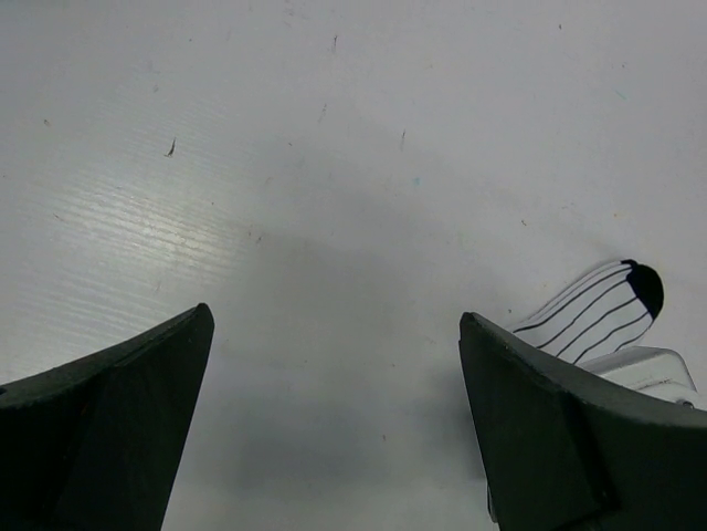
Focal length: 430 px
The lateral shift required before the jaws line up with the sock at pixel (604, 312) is 23.1 centimetres right.
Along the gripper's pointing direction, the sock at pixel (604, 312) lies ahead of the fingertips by 13.6 centimetres.
